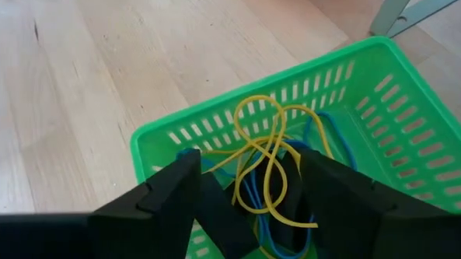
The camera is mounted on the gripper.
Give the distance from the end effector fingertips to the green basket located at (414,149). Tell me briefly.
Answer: My estimate: 9.5 cm.
